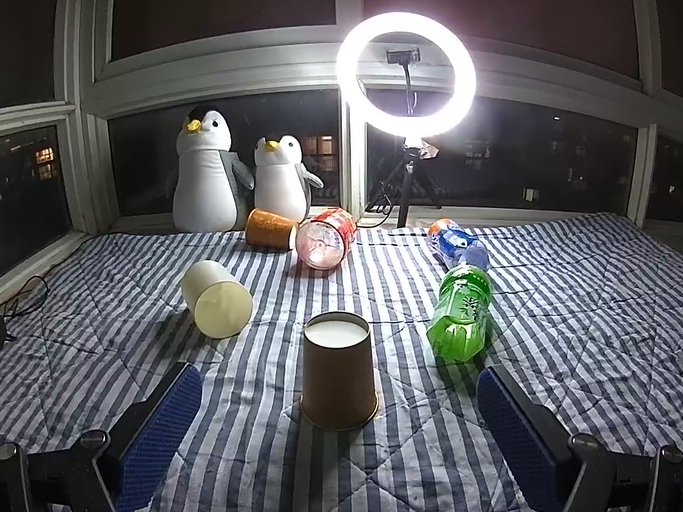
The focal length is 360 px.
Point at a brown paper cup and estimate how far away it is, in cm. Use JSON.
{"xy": [338, 369], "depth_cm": 26.6}
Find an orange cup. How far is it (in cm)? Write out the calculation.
Pixel: (270, 227)
Endpoints: (265, 248), (275, 213)
Size in the image = sqrt((275 - 265)^2 + (248 - 213)^2) = 36 px
True size ≈ 6.7 cm
Distance = focal length * true size / size in the image = 360 * 6.7 / 36 = 67.0 cm
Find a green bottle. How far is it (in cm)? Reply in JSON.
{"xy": [463, 312], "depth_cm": 35.3}
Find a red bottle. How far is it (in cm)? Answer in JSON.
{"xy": [325, 245], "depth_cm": 56.9}
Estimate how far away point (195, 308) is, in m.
0.382
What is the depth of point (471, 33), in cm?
66.7
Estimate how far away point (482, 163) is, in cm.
83.0
